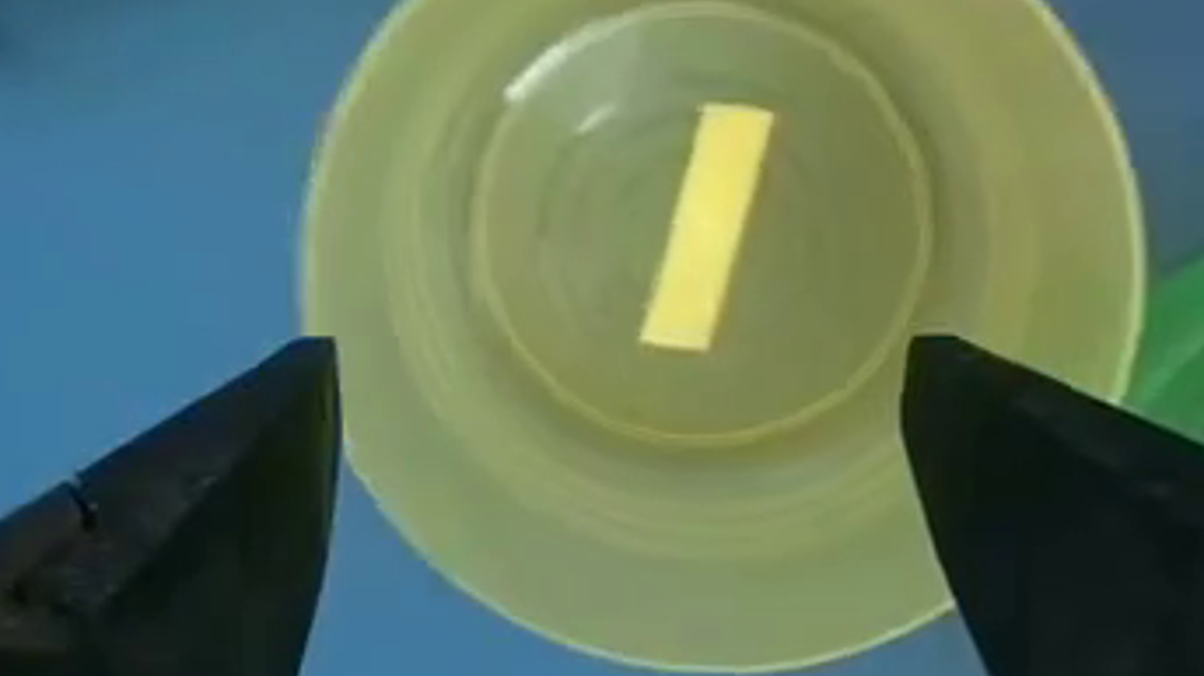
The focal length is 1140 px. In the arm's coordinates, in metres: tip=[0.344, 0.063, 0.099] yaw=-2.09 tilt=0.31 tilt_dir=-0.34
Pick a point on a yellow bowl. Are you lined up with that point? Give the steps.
Yellow bowl: at (722, 253)
Spot straight below the gripper: (610, 276)
Gap right in the image ≈ 0.020 m
Gap up in the image ≈ 0.005 m
Image right, in the arm's axes = (cos(yaw), sin(yaw)) = (cos(-2.09), sin(-2.09)) = (-0.496, -0.868)
Image up, in the arm's axes = (-sin(yaw), cos(yaw)) = (0.868, -0.496)
Move = gap right × image right + gap up × image up = 0.020 × (-0.496, -0.868) + 0.005 × (0.868, -0.496) = (-0.006, -0.020) m
Goal = tip + move = (0.344, 0.063) + (-0.006, -0.020) = (0.338, 0.043) m
Length of the move = √((-0.006)² + (-0.020)²) = 0.021 m
Lined up (within 0.02 m)? 0.021 ≥ 0.02, so no
